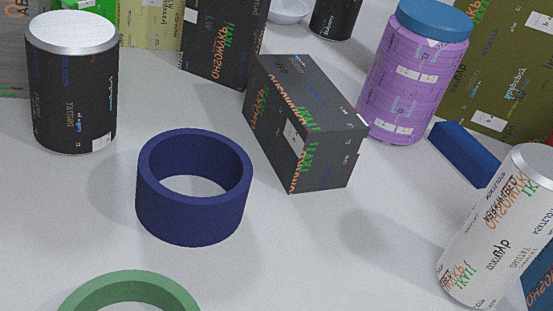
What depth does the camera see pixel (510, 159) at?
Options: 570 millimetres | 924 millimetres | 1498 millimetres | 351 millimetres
351 millimetres
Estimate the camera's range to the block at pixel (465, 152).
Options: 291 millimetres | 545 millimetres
545 millimetres
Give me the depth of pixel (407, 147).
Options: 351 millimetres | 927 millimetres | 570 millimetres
570 millimetres
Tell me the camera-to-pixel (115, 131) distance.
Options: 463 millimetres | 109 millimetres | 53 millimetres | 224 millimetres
463 millimetres
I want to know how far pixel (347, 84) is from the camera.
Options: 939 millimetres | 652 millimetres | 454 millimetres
652 millimetres
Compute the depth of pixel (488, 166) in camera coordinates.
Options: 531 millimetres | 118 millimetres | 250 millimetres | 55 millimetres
531 millimetres
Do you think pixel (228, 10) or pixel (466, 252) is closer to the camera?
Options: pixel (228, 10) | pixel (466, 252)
pixel (466, 252)
